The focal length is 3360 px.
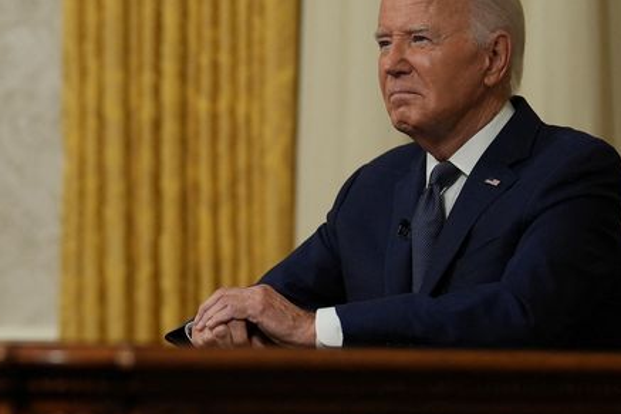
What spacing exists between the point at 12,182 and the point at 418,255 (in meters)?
5.40

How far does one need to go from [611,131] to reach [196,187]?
6.92ft

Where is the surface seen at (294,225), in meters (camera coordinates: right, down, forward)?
(-0.05, 0.06, 11.08)

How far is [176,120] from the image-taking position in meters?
11.3

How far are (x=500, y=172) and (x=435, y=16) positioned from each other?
528 mm

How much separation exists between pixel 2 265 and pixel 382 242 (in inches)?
199

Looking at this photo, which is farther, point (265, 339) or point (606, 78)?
point (606, 78)

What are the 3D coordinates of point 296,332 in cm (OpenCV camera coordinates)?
(-3, 22, 592)

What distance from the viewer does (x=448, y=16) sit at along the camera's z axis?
7074mm

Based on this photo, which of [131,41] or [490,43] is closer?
[490,43]

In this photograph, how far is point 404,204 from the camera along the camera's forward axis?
7.00m

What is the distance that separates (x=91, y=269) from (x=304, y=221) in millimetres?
915

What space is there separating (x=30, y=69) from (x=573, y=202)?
584 cm

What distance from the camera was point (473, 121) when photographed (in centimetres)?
707

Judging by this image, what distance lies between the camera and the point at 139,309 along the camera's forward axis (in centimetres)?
1126

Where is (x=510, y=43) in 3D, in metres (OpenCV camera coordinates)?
(0.43, -0.35, 7.15)

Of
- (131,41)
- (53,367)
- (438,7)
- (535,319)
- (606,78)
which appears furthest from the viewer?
(131,41)

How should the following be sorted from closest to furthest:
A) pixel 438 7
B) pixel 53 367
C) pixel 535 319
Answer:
pixel 53 367 < pixel 535 319 < pixel 438 7

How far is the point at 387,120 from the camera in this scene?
1035 cm

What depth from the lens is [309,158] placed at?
10.8 meters

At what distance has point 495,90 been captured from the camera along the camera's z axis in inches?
280

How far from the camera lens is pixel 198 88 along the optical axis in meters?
11.4
